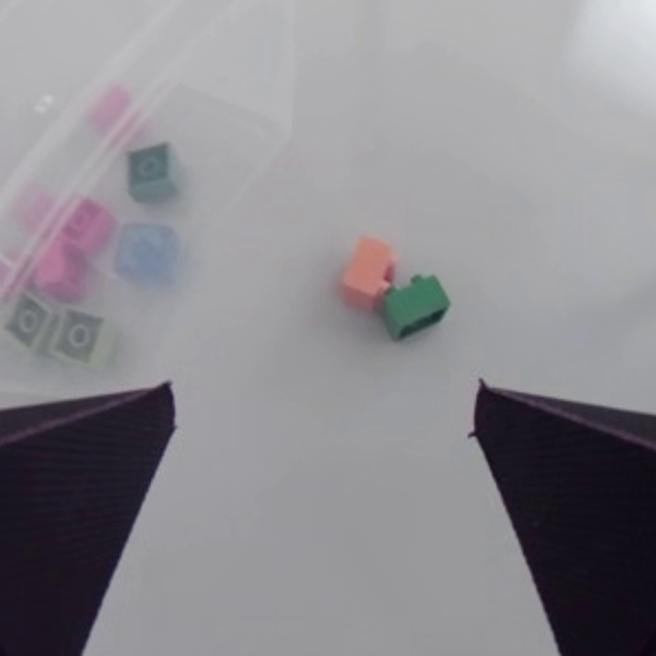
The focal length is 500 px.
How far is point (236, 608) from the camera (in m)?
0.232
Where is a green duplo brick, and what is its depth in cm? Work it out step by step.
Location: (415, 304)
Edge pixels: (383, 321), (445, 290)
Apparent size = √((445 - 383)² + (321 - 290)²) = 69 px
Physical size ≈ 3.7 cm
Depth = focal length × physical size / apparent size = 500 × 3.7 / 69 = 26.8 cm
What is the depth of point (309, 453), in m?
0.265
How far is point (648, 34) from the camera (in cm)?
38.1
